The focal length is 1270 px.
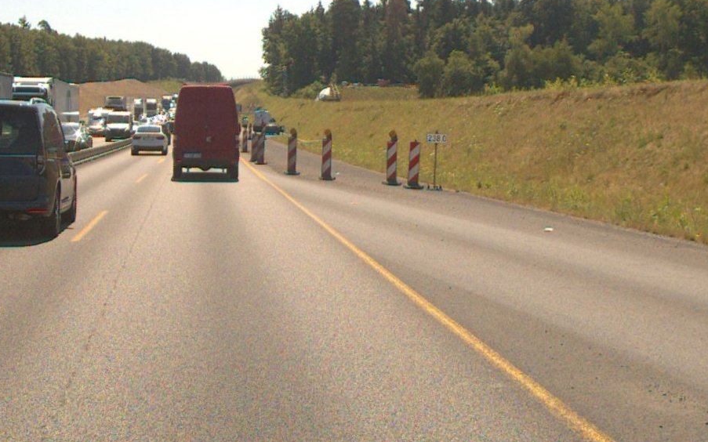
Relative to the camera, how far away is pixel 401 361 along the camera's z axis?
8.50 meters

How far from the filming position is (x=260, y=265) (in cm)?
1410

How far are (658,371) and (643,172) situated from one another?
23.6 m

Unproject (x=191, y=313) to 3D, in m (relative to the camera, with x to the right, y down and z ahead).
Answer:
(-1.34, 0.73, 10.49)

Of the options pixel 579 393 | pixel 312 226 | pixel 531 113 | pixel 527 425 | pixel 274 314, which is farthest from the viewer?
pixel 531 113

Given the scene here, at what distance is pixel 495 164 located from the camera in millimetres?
44647

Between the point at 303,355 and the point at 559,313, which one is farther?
the point at 559,313

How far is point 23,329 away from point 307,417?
341cm

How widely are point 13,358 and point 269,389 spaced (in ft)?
6.47

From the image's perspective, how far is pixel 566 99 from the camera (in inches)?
1865

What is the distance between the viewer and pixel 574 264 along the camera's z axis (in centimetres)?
1506

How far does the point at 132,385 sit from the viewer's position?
298 inches

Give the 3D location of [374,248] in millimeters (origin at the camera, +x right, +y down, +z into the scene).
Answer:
(249, 323, 16375)

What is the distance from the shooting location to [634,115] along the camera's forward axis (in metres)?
38.1

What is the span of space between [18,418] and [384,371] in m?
2.57

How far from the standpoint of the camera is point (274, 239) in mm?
17365

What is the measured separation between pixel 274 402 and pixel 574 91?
41.6m

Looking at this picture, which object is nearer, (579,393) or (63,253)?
(579,393)

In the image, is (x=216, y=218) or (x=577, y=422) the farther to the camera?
(x=216, y=218)

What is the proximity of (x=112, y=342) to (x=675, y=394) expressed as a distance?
151 inches

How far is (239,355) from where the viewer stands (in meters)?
8.51

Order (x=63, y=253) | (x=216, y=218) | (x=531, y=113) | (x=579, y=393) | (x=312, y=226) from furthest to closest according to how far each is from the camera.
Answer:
(x=531, y=113) → (x=216, y=218) → (x=312, y=226) → (x=63, y=253) → (x=579, y=393)

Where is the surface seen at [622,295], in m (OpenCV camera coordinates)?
(2.52, 0.66, 12.38)
